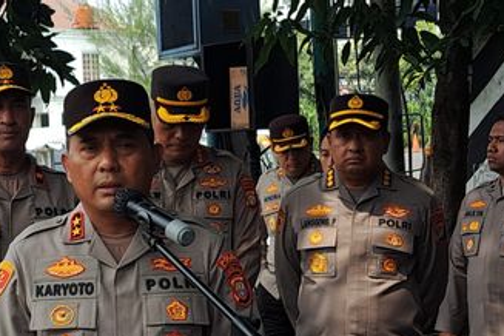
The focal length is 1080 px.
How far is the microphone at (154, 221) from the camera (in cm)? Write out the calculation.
Opposite edges: (114, 194), (194, 239)
Real span across the view ≈ 21.6 cm
Span in pixels = √((194 − 114)² + (239 − 194)²) = 92 px
Depth = focal length × real span / span in pixels = 1080 × 21.6 / 92 = 253.6 cm
